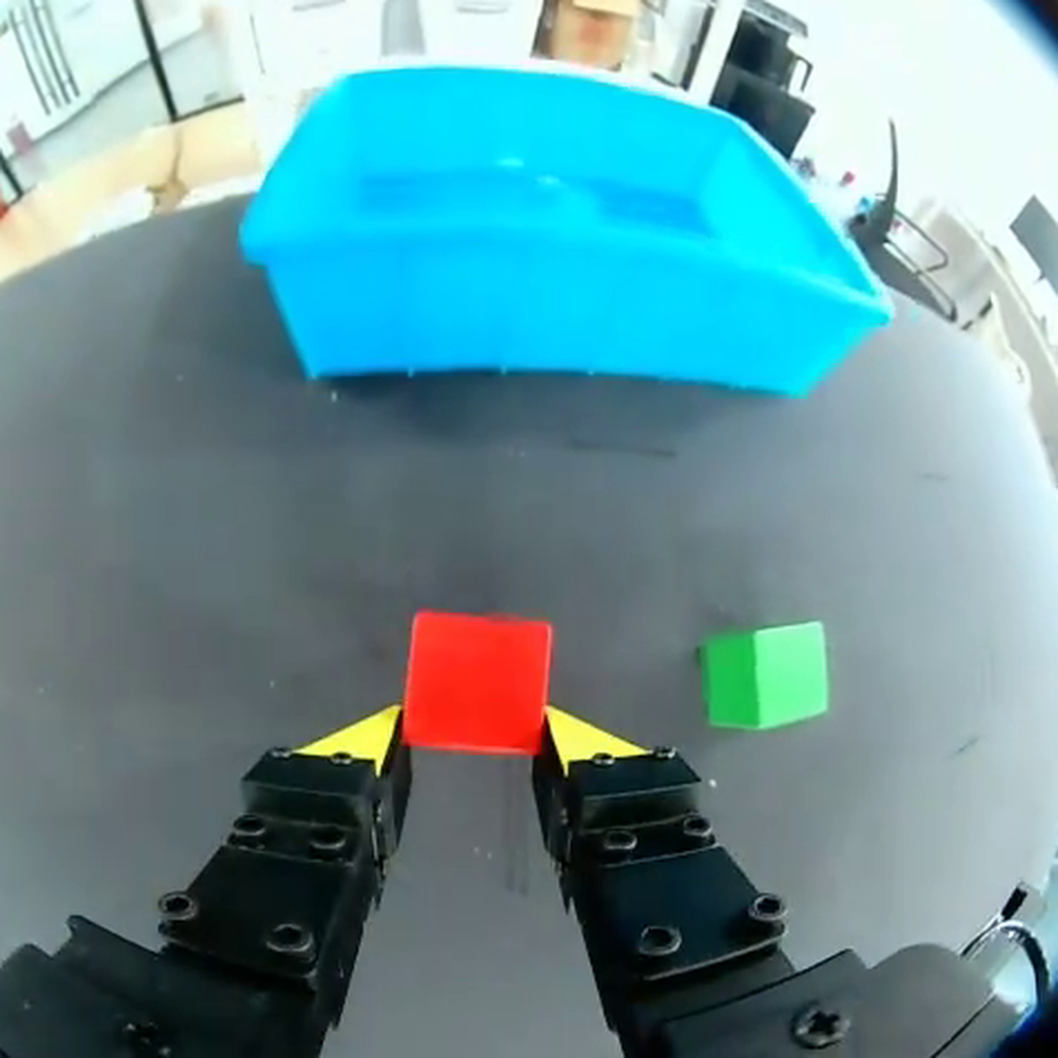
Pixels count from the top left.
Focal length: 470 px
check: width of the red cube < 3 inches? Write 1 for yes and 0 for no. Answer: 1
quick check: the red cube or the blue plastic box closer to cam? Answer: the red cube
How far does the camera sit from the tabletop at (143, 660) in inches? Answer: around 5.1 inches
